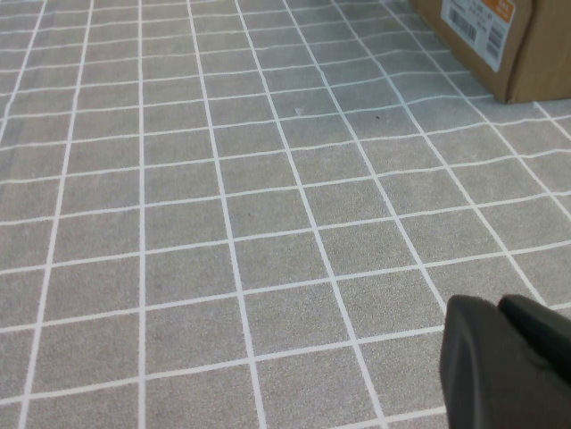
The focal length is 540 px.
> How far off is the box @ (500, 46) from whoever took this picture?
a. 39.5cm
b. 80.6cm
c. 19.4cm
a. 39.5cm
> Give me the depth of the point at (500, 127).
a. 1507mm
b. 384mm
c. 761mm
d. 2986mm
b. 384mm
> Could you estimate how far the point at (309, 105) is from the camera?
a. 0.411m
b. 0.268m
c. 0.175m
a. 0.411m
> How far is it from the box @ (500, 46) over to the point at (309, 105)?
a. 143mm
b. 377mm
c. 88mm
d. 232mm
a. 143mm
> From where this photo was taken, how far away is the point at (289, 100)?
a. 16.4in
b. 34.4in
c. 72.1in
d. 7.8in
a. 16.4in
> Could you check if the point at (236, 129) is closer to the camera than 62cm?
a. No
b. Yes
b. Yes
